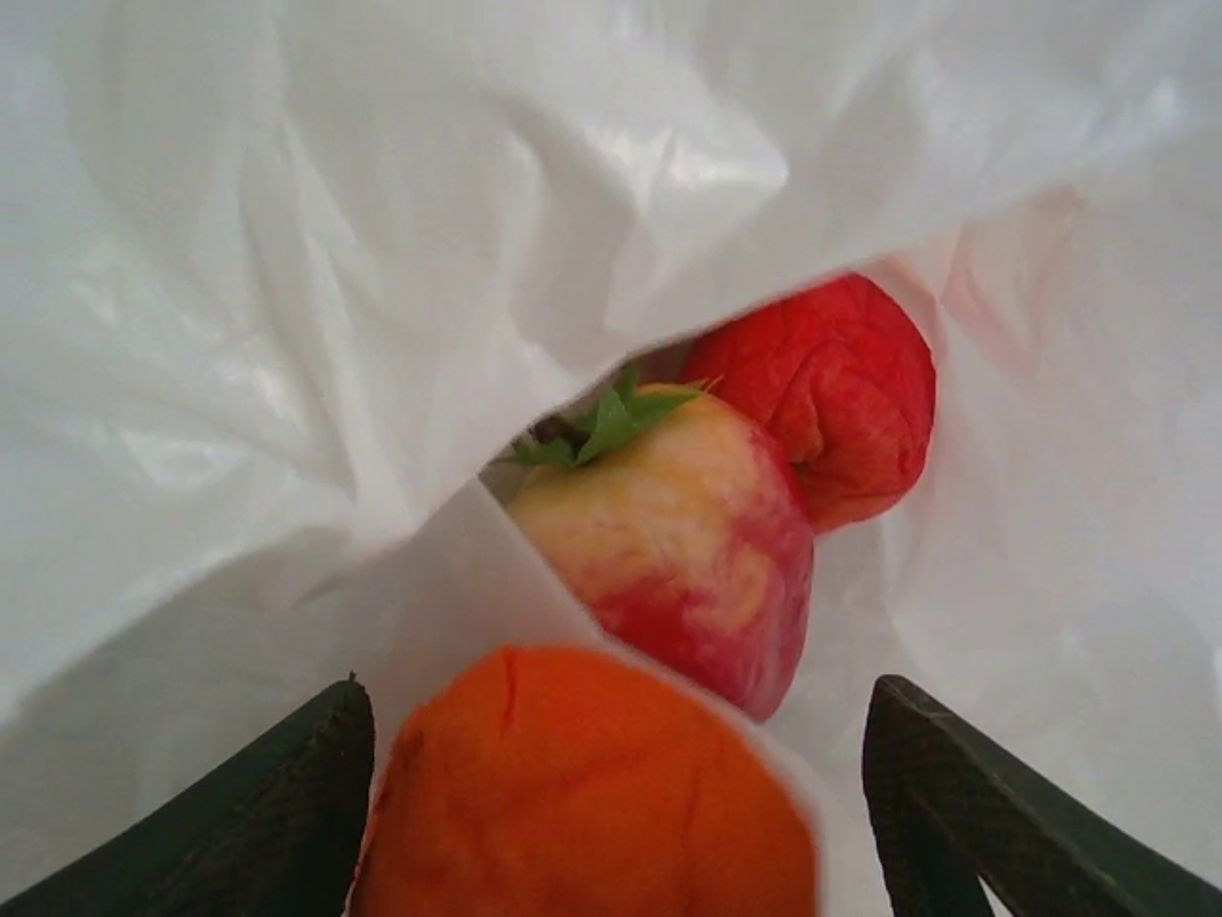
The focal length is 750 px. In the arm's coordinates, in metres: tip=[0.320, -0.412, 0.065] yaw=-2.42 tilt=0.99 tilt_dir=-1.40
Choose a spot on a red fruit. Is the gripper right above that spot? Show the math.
Red fruit: pixel (829, 363)
Spot straight below the gripper: (619, 719)
Error right in the image ≈ 0.052 m
Error up in the image ≈ 0.064 m
Image right, in the arm's axes = (cos(yaw), sin(yaw)) = (cos(-2.42), sin(-2.42)) = (-0.751, -0.661)
Image up, in the arm's axes = (-sin(yaw), cos(yaw)) = (0.661, -0.751)
Move = error right × image right + error up × image up = 0.052 × (-0.751, -0.661) + 0.064 × (0.661, -0.751) = (0.003, -0.082) m
New position = tip + move = (0.320, -0.412) + (0.003, -0.082) = (0.323, -0.494) m
Length of the move = √(0.003² + (-0.082)²) = 0.082 m
Lined up (within 0.02 m)? 0.082 ≥ 0.02, so no
